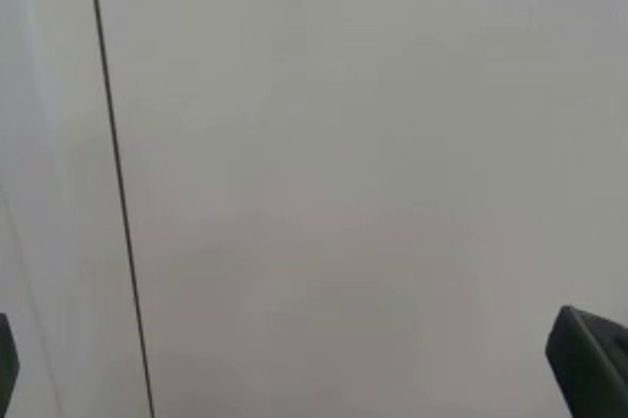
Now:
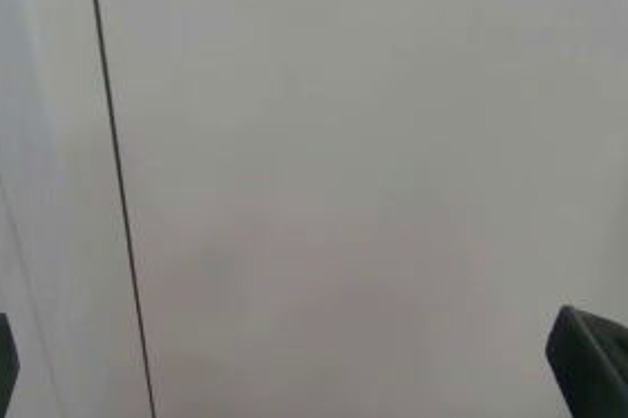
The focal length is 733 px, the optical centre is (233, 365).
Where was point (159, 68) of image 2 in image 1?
[169, 157]
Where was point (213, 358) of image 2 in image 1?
[216, 407]
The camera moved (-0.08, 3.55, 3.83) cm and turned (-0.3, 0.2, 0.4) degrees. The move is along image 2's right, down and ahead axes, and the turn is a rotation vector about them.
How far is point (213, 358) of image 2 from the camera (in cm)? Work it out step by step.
In image 1: (216, 407)
Lens distortion: small
Without the rotation = (216, 407) rotated by (0.3, -0.2, -0.4) degrees = (214, 403)
Shift in y = 403 - 358 = 45 px
Pixels from centre = 403 - 365 = 38 px
Depth = (focal length * move down - pixels from centre * move ahead) / shift = (733 * 3.55 - 38 * 3.83) / 45 = (2602.15 - 145.54) / 45 = 2456.61 / 45 = 54.6 cm
